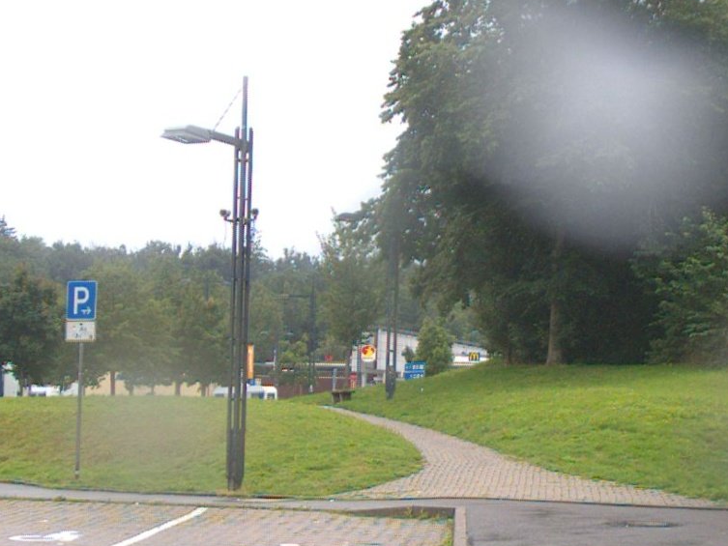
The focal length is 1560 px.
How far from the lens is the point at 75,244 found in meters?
25.2

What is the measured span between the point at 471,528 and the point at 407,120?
101 ft

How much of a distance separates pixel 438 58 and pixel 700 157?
8.36 meters

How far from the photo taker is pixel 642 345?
49.4 metres

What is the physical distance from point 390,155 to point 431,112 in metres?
1.69

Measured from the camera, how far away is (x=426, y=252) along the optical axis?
47.4 metres

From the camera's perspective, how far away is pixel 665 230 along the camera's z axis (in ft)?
147

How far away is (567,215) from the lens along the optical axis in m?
44.4

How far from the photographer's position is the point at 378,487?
22.9m

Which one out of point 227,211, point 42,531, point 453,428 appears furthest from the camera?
point 453,428

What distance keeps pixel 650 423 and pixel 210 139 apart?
36.4 ft

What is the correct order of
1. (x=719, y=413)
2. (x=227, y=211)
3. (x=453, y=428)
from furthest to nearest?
(x=453, y=428)
(x=719, y=413)
(x=227, y=211)

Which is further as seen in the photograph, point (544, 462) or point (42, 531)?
point (544, 462)

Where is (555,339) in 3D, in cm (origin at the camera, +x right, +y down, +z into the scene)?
(565, 187, 4600)

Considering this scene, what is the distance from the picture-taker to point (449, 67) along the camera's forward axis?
43183 millimetres

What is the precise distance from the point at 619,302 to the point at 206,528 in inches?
1293

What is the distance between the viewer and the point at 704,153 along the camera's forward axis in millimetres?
49291

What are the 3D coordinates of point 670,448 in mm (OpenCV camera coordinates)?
(5385, 2948, 27295)

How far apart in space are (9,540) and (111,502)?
449 cm

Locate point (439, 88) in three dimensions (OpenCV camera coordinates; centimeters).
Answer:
(208, -485, 4350)

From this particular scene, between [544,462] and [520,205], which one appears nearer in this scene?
[544,462]

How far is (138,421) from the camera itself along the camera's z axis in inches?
1152

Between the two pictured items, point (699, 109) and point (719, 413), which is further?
point (699, 109)
